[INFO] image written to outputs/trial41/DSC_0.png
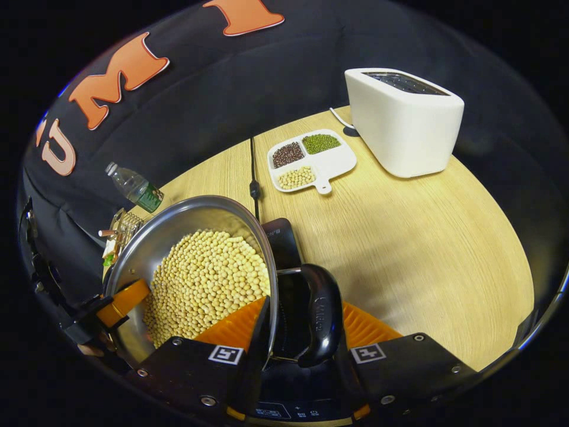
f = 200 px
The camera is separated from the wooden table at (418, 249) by 17.5 centimeters.
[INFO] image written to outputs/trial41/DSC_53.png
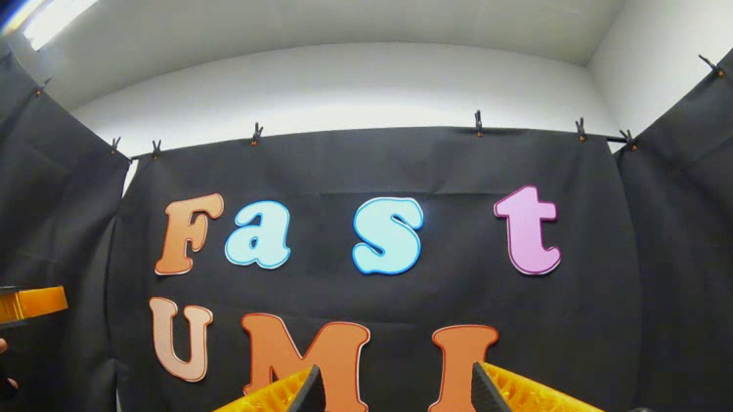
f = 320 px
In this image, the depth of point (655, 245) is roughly 63.2 centimeters.
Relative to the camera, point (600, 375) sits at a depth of 52.4 centimeters.
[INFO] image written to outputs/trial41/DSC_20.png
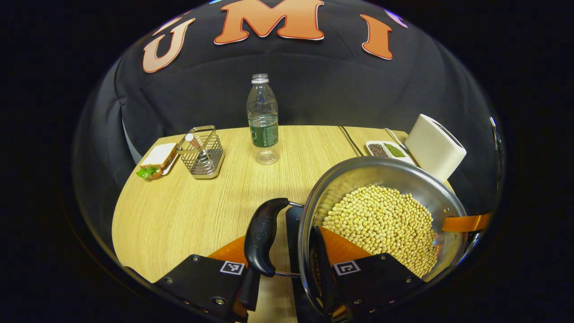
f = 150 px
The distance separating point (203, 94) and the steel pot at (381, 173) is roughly 62.1 centimeters.
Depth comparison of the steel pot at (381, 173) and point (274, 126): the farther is point (274, 126).
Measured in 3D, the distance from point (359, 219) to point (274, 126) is 25.9 centimeters.
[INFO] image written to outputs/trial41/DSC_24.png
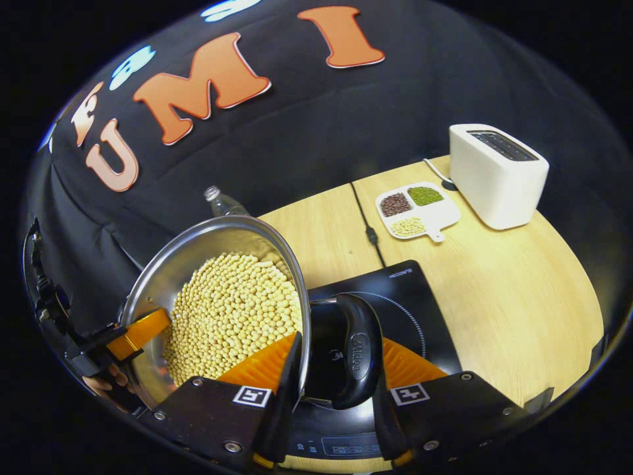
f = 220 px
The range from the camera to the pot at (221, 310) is 18.4 centimeters.
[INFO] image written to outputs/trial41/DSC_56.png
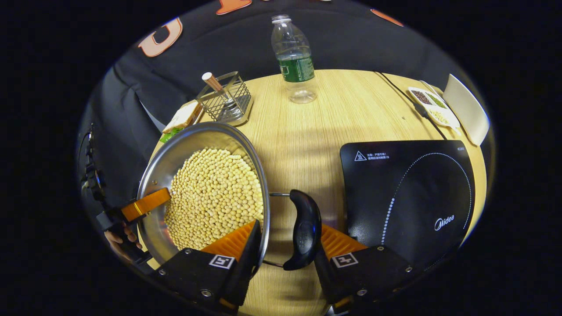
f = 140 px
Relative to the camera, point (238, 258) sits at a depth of 6.8 centimeters.
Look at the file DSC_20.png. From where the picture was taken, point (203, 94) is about 43.0 centimeters away.
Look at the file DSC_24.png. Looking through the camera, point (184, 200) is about 50.3 centimeters away.
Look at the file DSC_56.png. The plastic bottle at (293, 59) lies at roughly 17.3 centimeters from the camera.
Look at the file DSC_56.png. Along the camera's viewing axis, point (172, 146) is 17.2 centimeters out.
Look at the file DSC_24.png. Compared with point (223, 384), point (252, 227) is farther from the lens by 11.9 centimeters.
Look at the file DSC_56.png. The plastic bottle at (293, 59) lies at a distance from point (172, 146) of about 25.3 centimeters.
